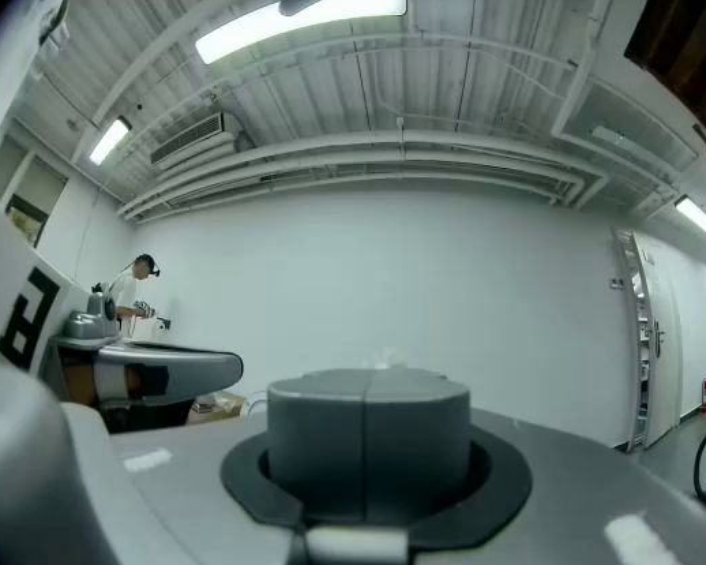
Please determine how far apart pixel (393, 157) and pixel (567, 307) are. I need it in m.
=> 1.70
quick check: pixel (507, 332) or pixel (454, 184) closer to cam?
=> pixel (507, 332)
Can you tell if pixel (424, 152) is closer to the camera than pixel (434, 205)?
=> Yes
